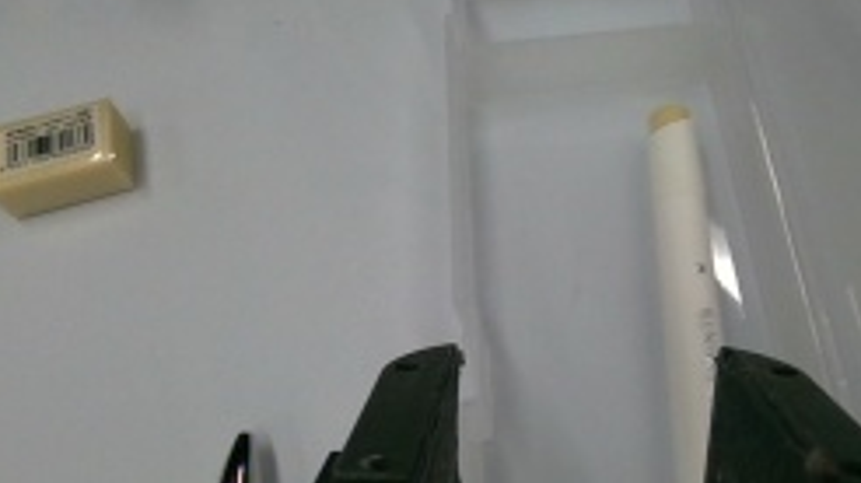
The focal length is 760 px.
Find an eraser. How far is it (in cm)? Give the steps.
Position in the image: (61, 155)
Edges: (47, 112), (69, 204)
Apparent span = sqrt((69 - 47)^2 + (204 - 112)^2) = 95 px
Physical span: about 2.5 cm
Depth = focal length * physical span / apparent span = 760 * 2.5 / 95 = 20.0 cm
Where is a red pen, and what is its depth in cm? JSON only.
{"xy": [239, 463], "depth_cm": 15.7}
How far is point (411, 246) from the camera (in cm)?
18.8
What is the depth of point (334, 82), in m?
0.21
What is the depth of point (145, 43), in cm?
22.7
